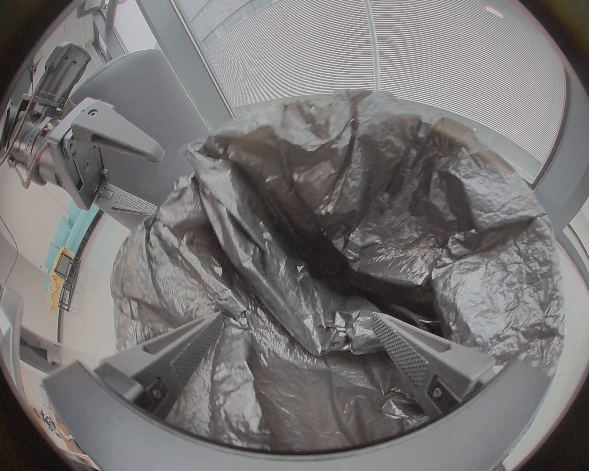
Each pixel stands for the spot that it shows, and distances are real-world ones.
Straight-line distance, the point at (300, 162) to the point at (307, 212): 1.6 inches.
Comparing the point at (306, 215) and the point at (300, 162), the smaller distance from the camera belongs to the point at (300, 162).
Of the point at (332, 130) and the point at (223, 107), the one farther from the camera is the point at (223, 107).
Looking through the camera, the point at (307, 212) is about 5.0 inches away.
